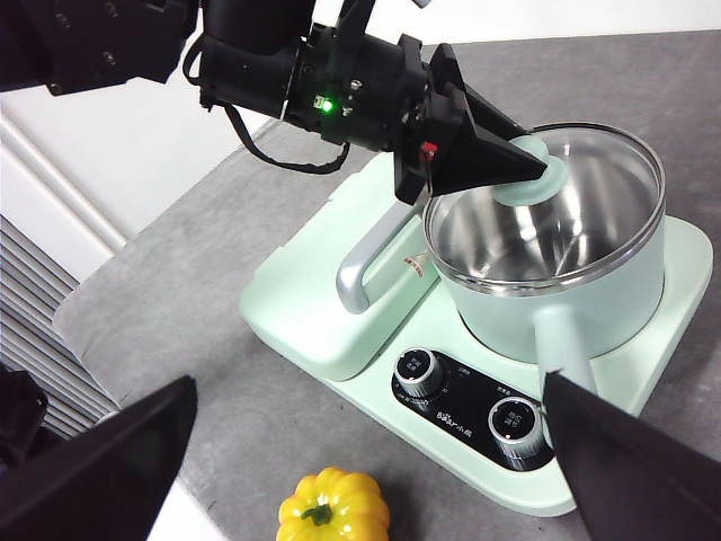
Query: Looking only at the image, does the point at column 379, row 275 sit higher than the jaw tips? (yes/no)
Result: Yes
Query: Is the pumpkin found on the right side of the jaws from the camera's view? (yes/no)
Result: No
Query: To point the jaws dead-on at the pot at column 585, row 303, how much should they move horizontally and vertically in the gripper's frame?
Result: Right by 132 mm, then down by 61 mm
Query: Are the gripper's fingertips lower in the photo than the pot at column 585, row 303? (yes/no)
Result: Yes
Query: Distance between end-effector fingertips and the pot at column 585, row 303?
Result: 231 mm
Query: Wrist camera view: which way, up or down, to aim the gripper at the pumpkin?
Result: Down
